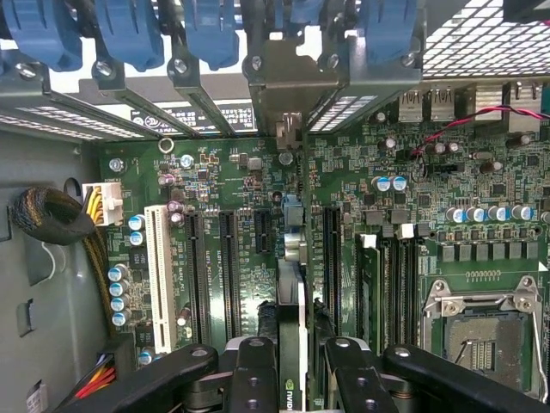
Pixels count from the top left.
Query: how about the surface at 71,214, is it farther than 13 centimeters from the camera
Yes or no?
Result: Yes
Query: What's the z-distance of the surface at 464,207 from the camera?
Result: About 20.6 centimeters
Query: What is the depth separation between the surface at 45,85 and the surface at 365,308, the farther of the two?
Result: About 11.8 centimeters
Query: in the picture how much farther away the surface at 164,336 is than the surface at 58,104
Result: About 9.5 centimeters
